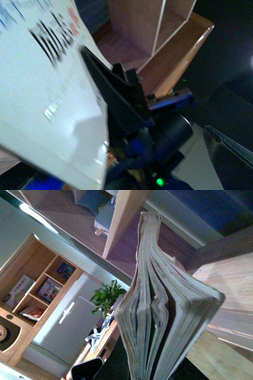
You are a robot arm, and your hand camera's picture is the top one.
(1) Check which of the spot at pixel column 139, row 33 and the spot at pixel column 17, row 57 is farther from the camera.
[A] the spot at pixel column 17, row 57
[B] the spot at pixel column 139, row 33
Solution: B
(2) Relative to the camera, is the spot at pixel column 178, row 92 nearer than the spot at pixel column 124, row 61?
[A] Yes
[B] No
Solution: A
(3) What's the as-the-crow-flies distance from the spot at pixel column 24, row 22 to the spot at pixel column 160, row 105?
[A] 157mm
[B] 75mm
Solution: A
(4) distance from camera to the spot at pixel column 160, row 105?
[A] 22mm
[B] 195mm
[C] 94mm
[D] 45mm
Solution: B
